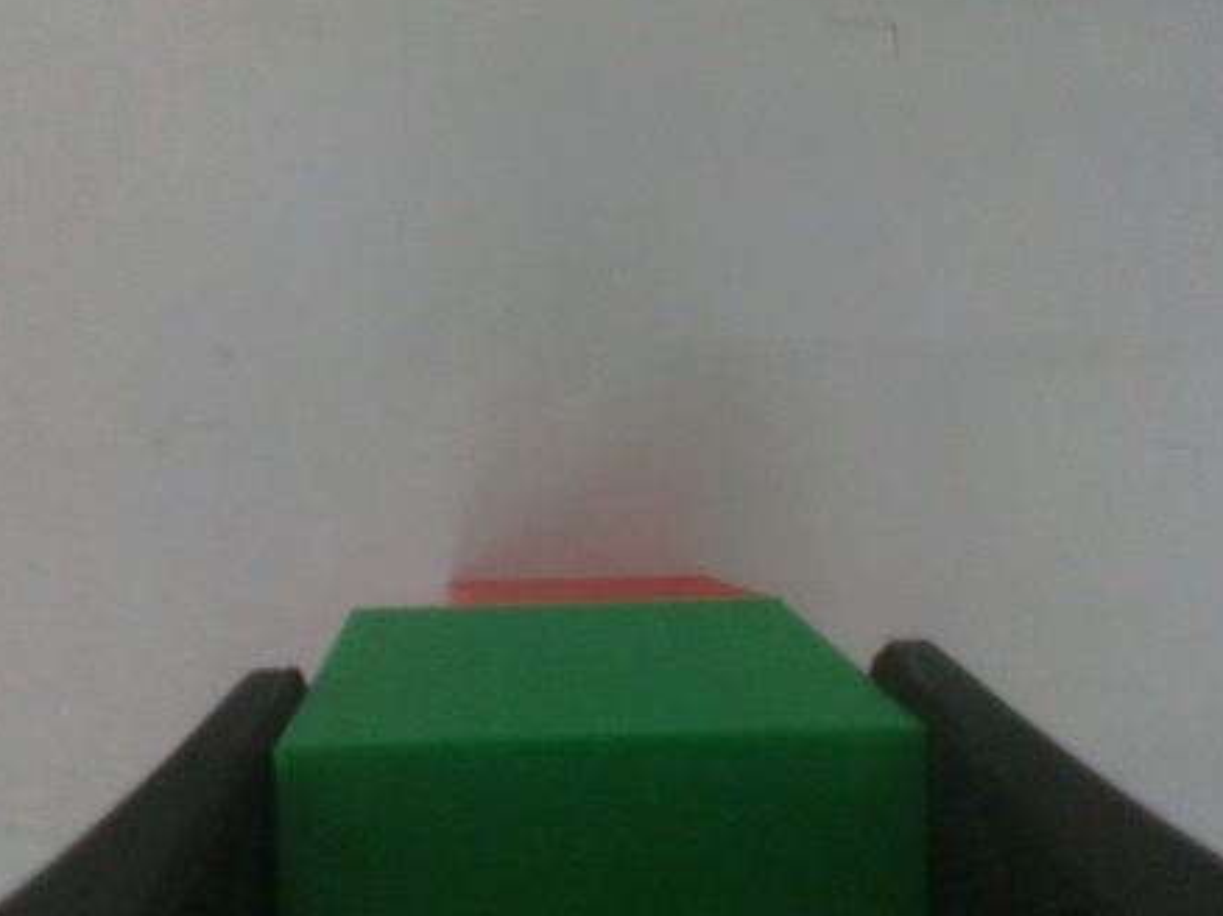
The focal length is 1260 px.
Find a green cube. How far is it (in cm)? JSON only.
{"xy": [573, 772], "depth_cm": 10.3}
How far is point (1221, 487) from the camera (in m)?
0.248
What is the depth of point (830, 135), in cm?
24.4
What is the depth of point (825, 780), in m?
0.106
